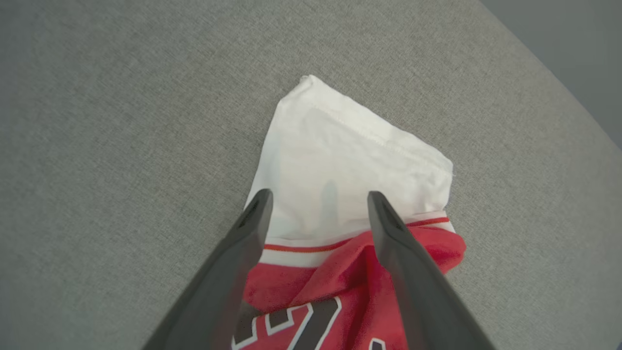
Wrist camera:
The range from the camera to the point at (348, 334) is 13.6 centimetres.
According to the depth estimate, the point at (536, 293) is 20.4 centimetres from the camera.
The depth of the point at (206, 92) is 15.8 centimetres.
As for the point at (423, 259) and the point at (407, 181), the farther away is the point at (407, 181).
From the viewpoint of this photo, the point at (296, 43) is 16.5 centimetres away.
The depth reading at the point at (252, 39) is 16.1 centimetres.
